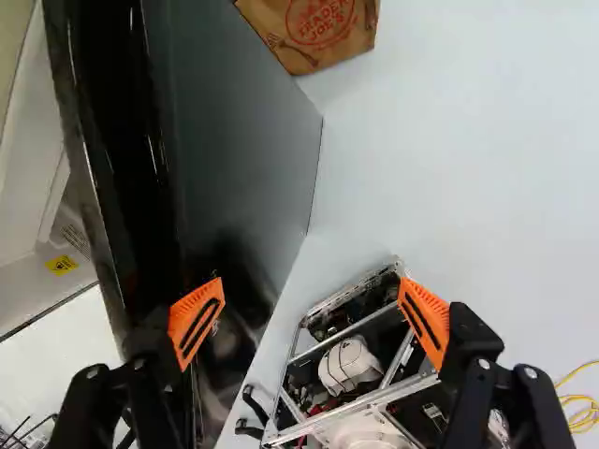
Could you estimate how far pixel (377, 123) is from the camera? 787 millimeters
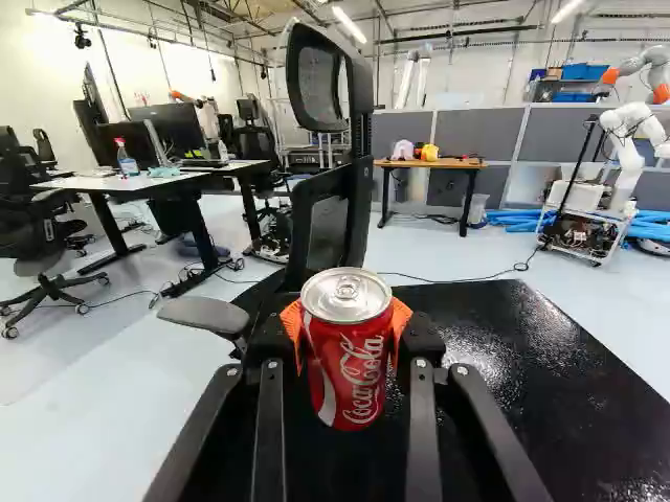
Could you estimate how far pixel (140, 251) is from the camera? 2496 millimeters
